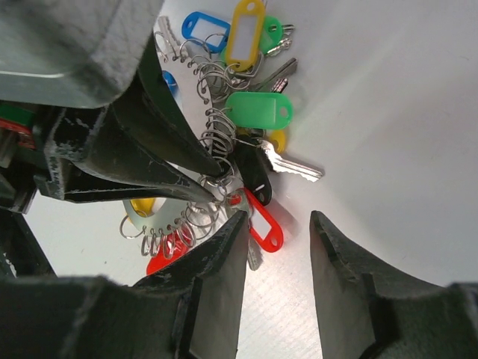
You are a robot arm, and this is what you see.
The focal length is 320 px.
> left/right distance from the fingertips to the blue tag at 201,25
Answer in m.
Left: 0.056 m
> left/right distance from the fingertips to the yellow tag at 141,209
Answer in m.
Left: 0.105 m
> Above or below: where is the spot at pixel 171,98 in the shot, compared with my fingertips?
Above
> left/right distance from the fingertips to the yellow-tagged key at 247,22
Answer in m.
Left: 0.020 m
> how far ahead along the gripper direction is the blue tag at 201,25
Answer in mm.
154 mm
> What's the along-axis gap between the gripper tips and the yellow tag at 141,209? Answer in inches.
2.2 in
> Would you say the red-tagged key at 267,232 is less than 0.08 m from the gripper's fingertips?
Yes
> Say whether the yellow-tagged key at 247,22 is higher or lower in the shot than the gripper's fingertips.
Higher
